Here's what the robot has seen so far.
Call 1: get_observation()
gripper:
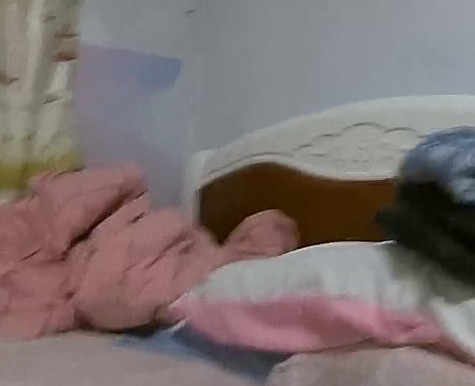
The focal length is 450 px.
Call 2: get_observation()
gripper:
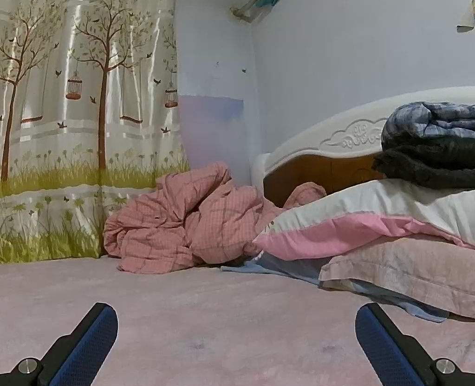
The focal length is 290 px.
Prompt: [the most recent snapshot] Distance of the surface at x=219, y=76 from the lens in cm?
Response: about 163.3 centimeters

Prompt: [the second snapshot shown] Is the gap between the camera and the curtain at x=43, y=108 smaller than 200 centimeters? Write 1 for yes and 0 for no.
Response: 1

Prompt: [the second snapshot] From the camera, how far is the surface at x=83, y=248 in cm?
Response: about 111.2 centimeters

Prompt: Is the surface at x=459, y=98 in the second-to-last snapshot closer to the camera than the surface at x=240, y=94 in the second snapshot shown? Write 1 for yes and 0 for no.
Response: 1

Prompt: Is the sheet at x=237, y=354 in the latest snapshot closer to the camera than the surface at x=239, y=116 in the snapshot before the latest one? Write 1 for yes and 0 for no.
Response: 1

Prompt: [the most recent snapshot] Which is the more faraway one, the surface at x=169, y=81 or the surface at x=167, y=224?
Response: the surface at x=169, y=81

